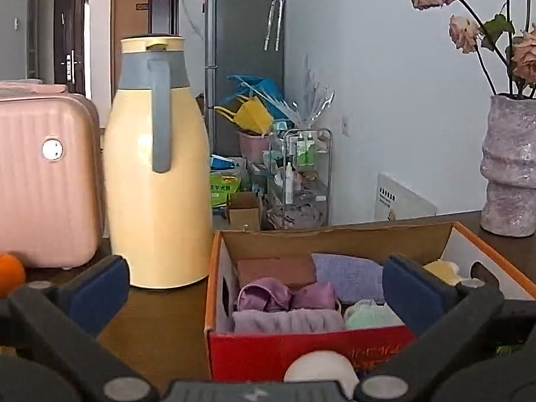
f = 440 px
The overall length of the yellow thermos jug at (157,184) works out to thirty-one centimetres.
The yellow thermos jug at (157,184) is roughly thirteen centimetres across.
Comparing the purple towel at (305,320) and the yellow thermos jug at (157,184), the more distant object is the yellow thermos jug.
